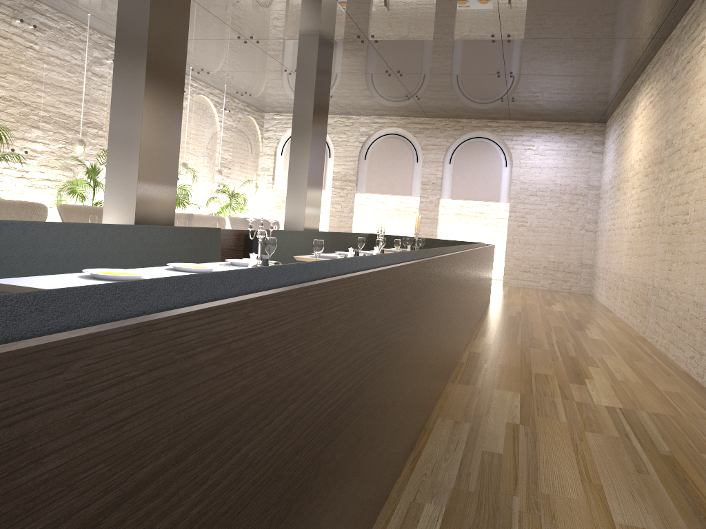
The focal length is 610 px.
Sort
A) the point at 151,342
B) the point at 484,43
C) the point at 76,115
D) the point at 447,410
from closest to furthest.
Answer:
the point at 151,342, the point at 447,410, the point at 484,43, the point at 76,115

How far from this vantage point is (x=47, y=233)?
353 centimetres

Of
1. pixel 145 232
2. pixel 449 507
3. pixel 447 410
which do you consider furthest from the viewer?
pixel 145 232

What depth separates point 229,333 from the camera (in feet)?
3.29

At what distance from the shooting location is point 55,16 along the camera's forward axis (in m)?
8.70

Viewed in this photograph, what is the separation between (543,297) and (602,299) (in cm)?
110

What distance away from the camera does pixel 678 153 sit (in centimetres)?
681

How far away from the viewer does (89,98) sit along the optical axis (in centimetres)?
951

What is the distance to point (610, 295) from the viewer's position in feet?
35.6

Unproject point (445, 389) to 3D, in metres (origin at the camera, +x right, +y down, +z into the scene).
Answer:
(0.66, 1.08, 4.38)

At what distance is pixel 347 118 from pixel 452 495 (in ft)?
43.9

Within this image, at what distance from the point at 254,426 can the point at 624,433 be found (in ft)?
10.6

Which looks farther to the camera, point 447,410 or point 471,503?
point 447,410

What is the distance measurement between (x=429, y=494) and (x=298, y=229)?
658 centimetres

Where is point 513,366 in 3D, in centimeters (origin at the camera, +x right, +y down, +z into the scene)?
(141, 112, 537)

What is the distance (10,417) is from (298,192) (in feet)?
27.8

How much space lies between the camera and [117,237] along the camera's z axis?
4.14 metres

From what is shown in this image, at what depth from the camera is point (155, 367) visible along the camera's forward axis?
0.80 m

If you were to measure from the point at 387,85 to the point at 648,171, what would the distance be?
16.9 ft

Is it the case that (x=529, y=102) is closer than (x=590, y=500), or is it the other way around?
(x=590, y=500)

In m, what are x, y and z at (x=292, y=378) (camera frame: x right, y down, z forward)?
(-0.13, 0.30, 1.31)

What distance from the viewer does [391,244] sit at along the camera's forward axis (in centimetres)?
1086

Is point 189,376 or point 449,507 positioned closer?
point 189,376
